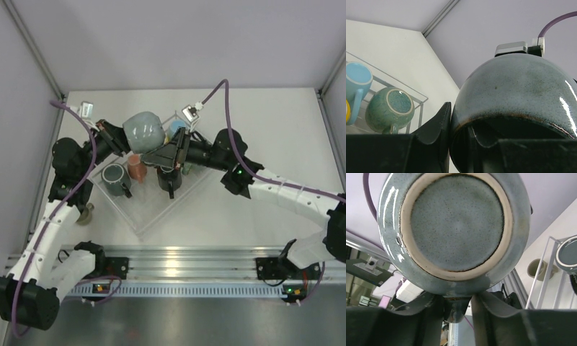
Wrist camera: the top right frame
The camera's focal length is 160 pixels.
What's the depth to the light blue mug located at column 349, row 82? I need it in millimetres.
296

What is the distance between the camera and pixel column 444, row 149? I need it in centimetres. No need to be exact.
8

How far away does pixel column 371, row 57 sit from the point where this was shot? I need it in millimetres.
557

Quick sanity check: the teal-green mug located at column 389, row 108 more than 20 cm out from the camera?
Yes.

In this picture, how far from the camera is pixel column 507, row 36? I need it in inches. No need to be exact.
32

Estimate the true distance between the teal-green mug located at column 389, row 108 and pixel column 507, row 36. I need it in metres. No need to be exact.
0.66

